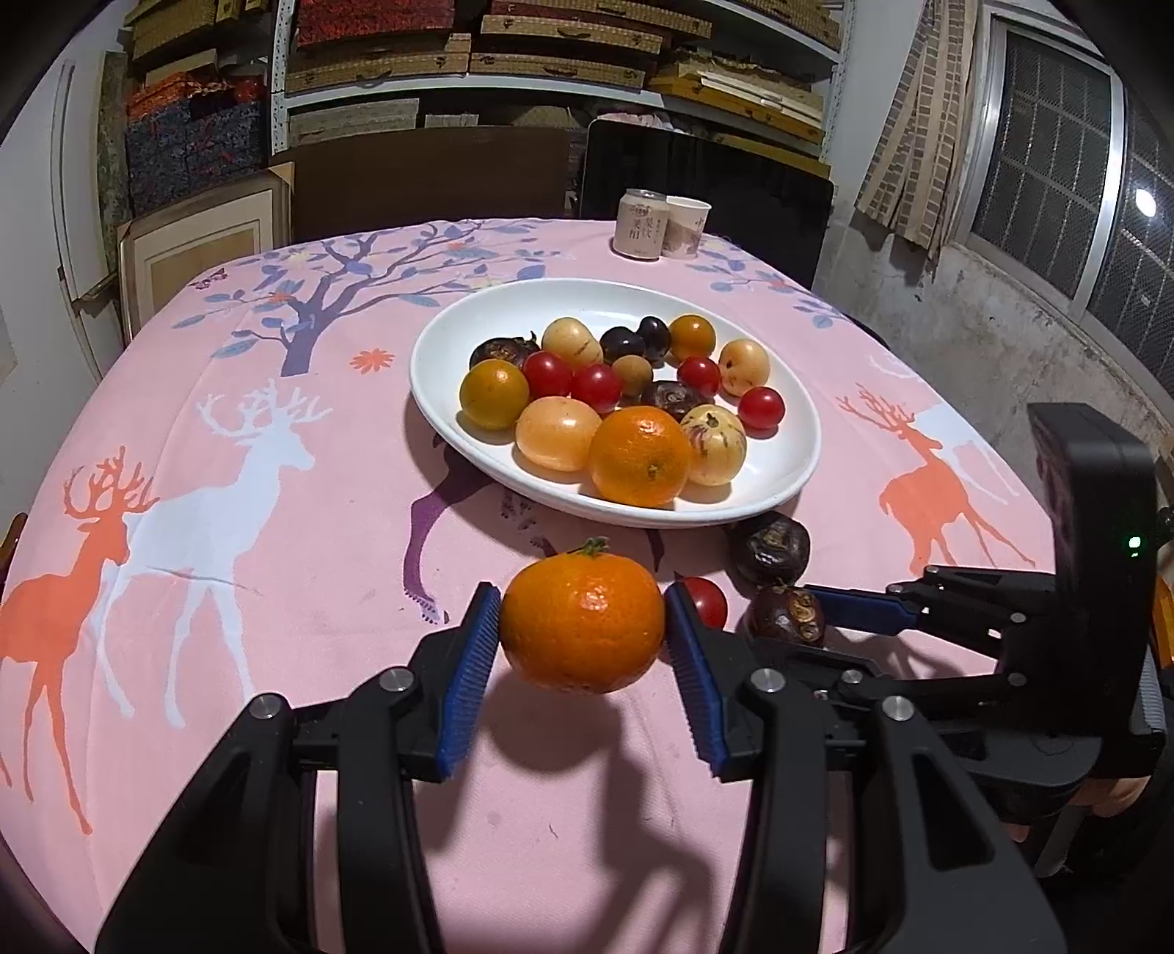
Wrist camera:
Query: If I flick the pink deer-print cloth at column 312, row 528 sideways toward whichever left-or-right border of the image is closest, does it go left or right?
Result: left
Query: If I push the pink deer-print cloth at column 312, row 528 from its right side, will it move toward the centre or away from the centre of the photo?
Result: away from the centre
